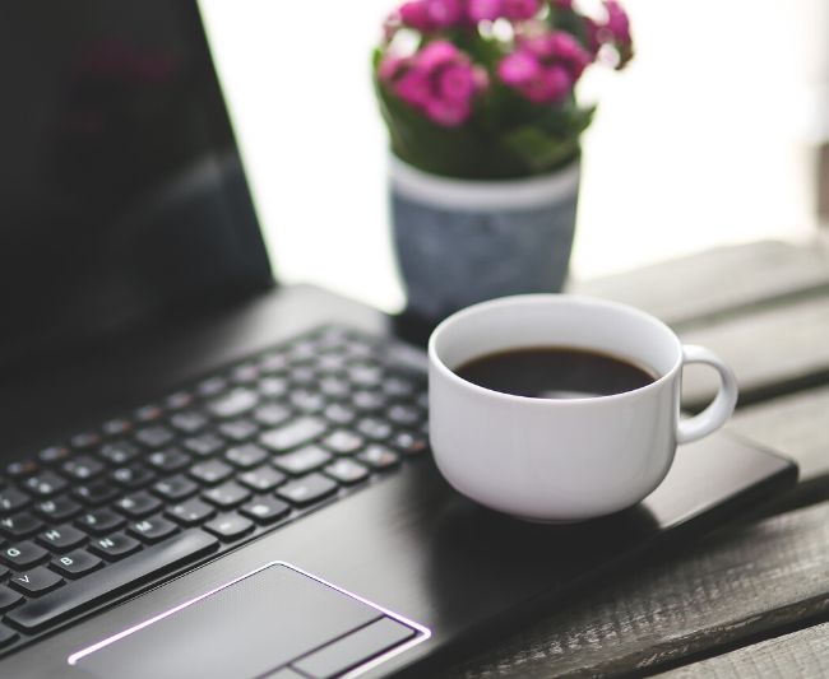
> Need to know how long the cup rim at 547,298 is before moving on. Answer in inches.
4 in
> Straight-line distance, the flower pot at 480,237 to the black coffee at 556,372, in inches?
7 in
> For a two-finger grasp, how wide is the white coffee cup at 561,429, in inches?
4 in
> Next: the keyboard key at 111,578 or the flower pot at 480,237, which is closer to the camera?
the keyboard key
